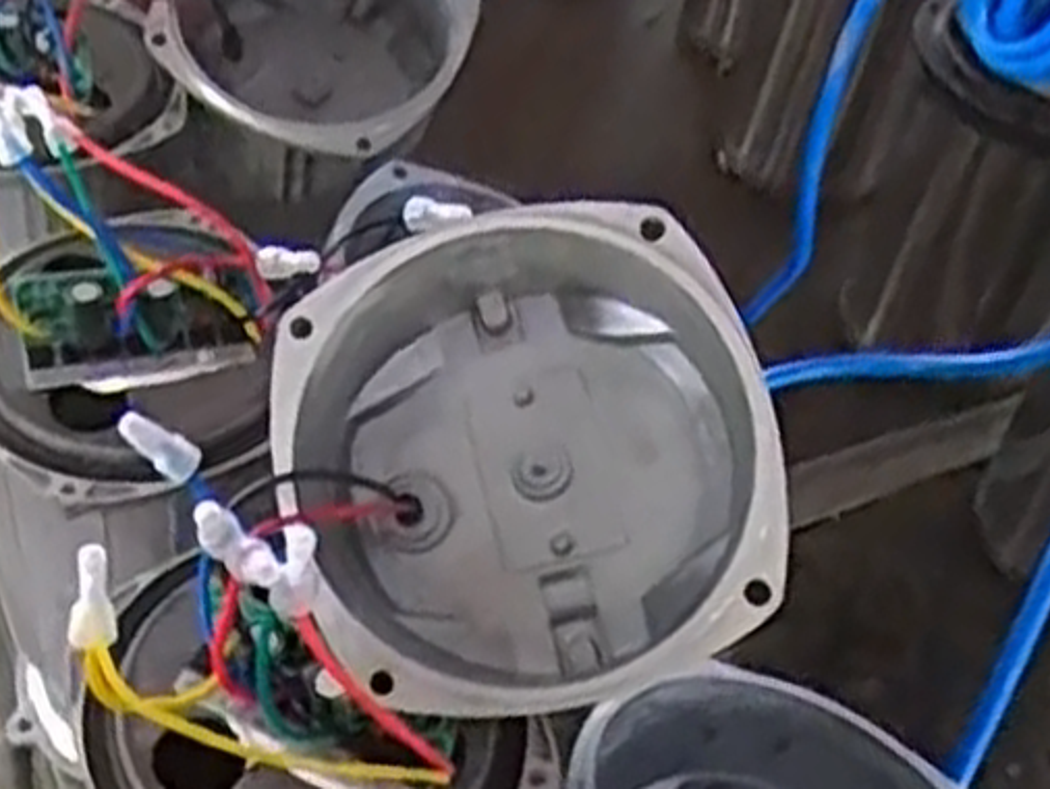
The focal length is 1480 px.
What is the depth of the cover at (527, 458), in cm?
42.9
